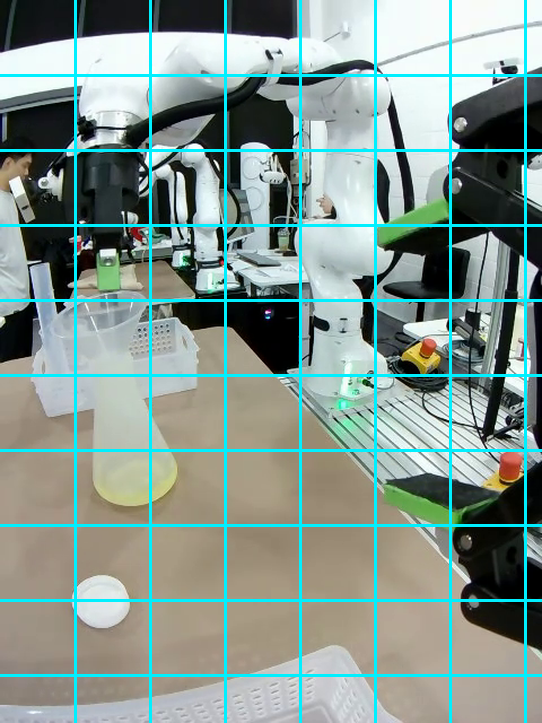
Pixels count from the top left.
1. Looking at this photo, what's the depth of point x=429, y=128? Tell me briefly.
The camera sees point x=429, y=128 at a depth of 2.78 meters.
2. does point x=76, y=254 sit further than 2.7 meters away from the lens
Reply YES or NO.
YES
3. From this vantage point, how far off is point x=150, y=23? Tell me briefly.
The distance from the camera to point x=150, y=23 is 3.44 meters.
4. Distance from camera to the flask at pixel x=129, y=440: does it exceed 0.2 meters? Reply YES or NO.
YES
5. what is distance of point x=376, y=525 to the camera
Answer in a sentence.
From the look of it, point x=376, y=525 is 0.40 meters from the camera.
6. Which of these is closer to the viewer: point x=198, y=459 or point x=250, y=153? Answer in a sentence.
Between point x=198, y=459 and point x=250, y=153, the lens is nearest to point x=198, y=459.
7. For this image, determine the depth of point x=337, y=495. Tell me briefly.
Looking through the camera, point x=337, y=495 is about 0.44 meters away.
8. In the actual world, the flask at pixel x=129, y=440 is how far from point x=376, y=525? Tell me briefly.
The flask at pixel x=129, y=440 and point x=376, y=525 are 0.27 meters apart.
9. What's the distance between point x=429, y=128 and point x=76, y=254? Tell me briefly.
As the crow flies, point x=429, y=128 to point x=76, y=254 is 3.51 meters.
